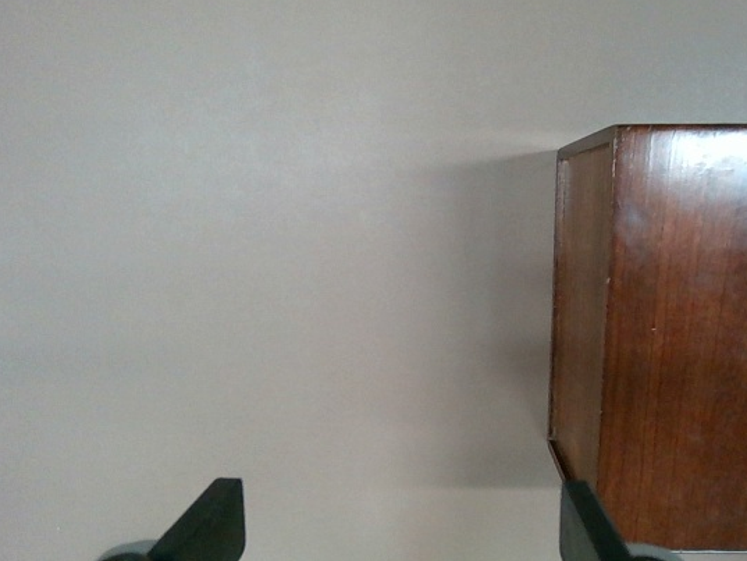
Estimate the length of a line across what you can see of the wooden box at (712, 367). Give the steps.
Real span ≈ 33.7 cm
Edges: (712, 125), (712, 547)
Span in pixels = 547 - 125 = 422 px
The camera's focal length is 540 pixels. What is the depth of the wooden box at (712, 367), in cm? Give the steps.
Distance = focal length × real span / span in pixels = 540 × 33.7 / 422 = 43.1 cm
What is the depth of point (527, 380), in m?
0.644
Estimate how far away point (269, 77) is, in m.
0.587
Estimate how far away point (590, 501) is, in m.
0.135
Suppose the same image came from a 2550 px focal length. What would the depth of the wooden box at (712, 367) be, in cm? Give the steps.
Distance = focal length × real span / span in pixels = 2550 × 33.7 / 422 = 203.6 cm
